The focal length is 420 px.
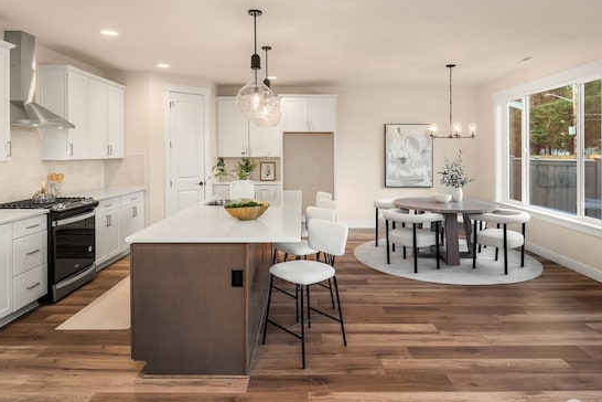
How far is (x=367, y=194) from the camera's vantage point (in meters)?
7.80

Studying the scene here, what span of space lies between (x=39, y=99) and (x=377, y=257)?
4522 mm

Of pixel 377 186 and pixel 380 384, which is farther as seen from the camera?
pixel 377 186

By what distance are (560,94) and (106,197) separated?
5.93 metres

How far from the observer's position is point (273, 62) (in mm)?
5683

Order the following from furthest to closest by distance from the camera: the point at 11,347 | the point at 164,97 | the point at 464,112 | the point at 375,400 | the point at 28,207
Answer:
the point at 464,112
the point at 164,97
the point at 28,207
the point at 11,347
the point at 375,400

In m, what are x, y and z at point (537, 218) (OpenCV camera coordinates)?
(3.33, 0.24, 5.80)

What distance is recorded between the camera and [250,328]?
9.08 ft

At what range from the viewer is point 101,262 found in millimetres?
5076

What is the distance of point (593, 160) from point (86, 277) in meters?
5.95

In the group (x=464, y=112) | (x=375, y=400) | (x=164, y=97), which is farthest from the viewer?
(x=464, y=112)

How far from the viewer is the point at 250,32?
4.33m

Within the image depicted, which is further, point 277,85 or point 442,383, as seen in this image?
point 277,85

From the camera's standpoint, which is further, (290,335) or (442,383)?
(290,335)

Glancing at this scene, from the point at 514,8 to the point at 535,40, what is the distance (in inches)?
47.6

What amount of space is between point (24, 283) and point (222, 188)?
3800 mm

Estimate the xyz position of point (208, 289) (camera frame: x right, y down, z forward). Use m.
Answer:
(-0.57, 0.55, 2.61)

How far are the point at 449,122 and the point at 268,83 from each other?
4.42 m

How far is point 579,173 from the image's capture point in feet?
16.5

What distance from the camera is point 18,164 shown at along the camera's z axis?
4494 millimetres

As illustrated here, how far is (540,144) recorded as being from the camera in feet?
19.4

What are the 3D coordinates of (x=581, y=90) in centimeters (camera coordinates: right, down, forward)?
(341, -135, 495)

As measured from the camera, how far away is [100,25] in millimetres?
4171
